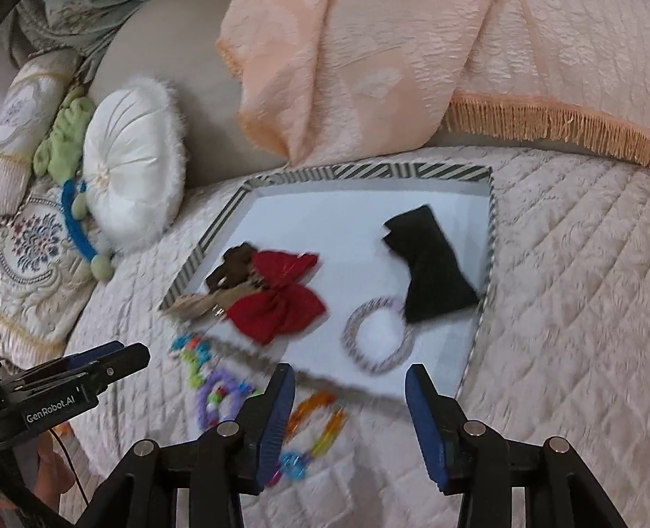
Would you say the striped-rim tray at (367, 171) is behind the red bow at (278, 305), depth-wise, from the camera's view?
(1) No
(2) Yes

(2)

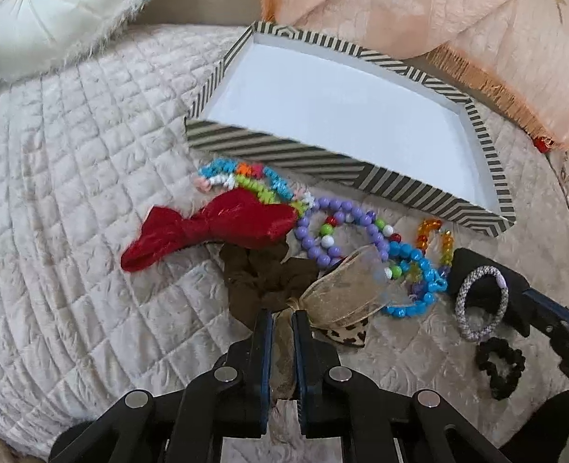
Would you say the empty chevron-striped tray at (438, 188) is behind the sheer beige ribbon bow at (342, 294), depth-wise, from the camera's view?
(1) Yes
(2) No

(1)

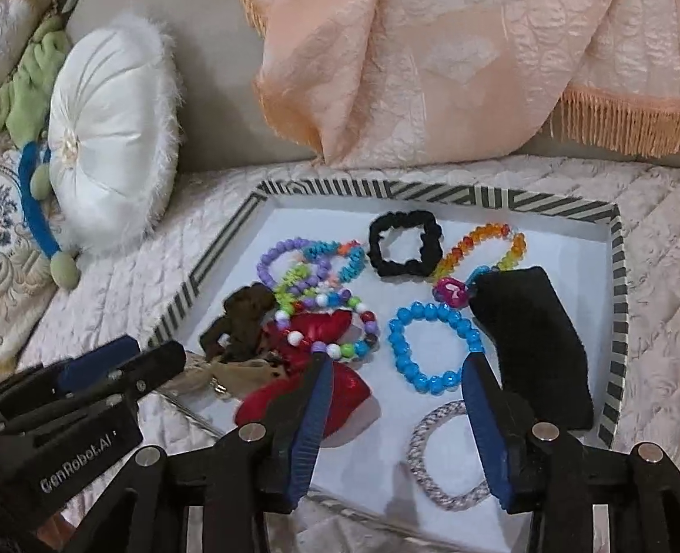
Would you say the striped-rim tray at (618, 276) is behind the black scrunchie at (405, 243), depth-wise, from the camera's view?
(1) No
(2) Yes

(1)

